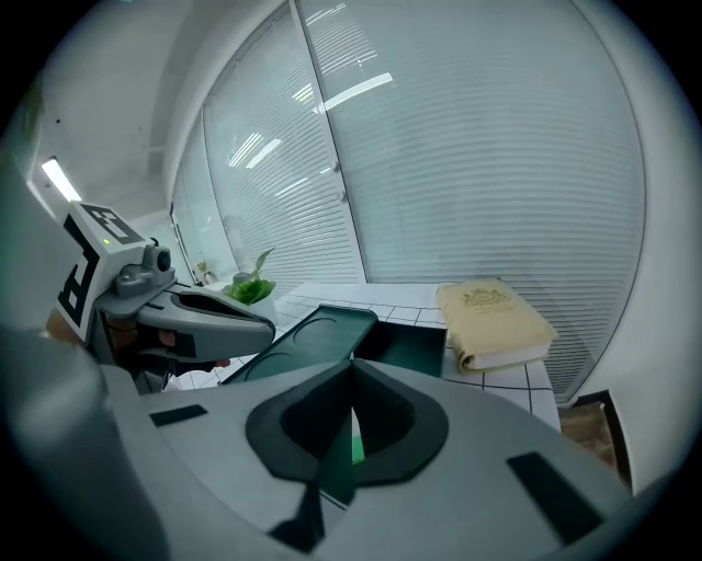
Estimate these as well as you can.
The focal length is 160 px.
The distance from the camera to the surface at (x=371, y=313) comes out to 28 centimeters.
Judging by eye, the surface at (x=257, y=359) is 23 centimeters from the camera.
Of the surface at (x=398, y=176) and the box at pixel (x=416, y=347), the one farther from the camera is the surface at (x=398, y=176).
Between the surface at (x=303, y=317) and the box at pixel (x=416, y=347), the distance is 35 centimeters.
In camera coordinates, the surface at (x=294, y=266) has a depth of 83 centimeters.
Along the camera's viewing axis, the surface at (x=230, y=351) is 10 centimeters out.
